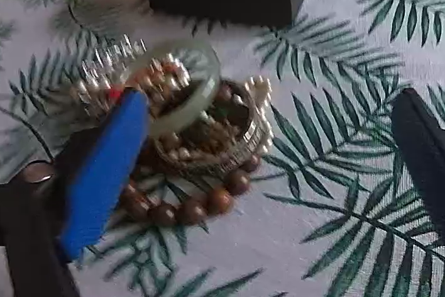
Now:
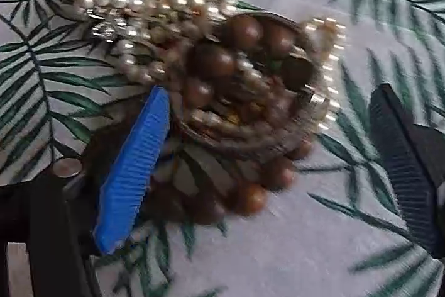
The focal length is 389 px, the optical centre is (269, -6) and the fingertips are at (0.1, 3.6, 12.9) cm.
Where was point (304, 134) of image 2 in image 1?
[250, 152]
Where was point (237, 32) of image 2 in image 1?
[192, 95]
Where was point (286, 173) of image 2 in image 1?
[243, 180]
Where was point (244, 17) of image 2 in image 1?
[196, 85]
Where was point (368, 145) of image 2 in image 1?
[300, 156]
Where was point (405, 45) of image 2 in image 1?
[319, 87]
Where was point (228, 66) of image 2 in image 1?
[190, 119]
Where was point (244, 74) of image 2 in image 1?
[203, 122]
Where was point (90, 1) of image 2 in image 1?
[80, 90]
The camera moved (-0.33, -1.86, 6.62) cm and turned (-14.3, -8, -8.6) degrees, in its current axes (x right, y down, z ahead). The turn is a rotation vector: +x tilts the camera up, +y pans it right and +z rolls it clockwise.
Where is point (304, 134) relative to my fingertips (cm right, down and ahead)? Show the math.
In image 1: (250, 152)
Lens distortion: significant, but it mostly cancels in the depth
Without the rotation = (250, 152) rotated by (14.3, 8, 8.6) degrees = (289, 47)
Shift in y = 47 - 134 = -87 px
Pixels from centre = 47 - (-6) = 53 px
Depth = (focal length · move down - pixels from centre · move ahead) / shift = (389 · (-1.86) - 53 · 6.62) / (-87) = (-723.54 - 350.86) / (-87) = -1074.4 / (-87) = 12.3 cm
Right of the camera ≈ 1.2 cm
Down from the camera ≈ 4.7 cm
Offset = (right, down, depth) - fingertips = (1.2, 4.7, 12.3) - (0.1, 3.6, 12.9) = (1.1, 1.1, -0.6) cm
Between the fingers? yes
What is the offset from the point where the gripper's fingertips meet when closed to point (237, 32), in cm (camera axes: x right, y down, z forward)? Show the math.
In image 1: (192, 95)
Lens distortion: small
Without the rotation = (192, 95) rotated by (14.3, 8, 8.6) degrees = (242, -13)
Shift in y = -13 - 32 = -45 px
Pixels from centre = -13 - (-6) = -7 px
Depth = (focal length · move down - pixels from centre · move ahead) / shift = (389 · (-1.86) - (-7) · 6.62) / (-45) = (-723.54 - (-46.34)) / (-45) = -677.2 / (-45) = 15.0 cm
Right of the camera = (x - centre x) · depth / focal length = (237 - 269) · 15.0 / 389 = -1.2 cm
Down from the camera = (y - centre y) · depth / focal length = (32 - (-6)) · 15.0 / 389 = 1.5 cm
Offset = (right, down, depth) - fingertips = (-1.2, 1.5, 15.0) - (0.1, 3.6, 12.9) = (-1.3, -2.1, 2.1) cm
Between the fingers? no
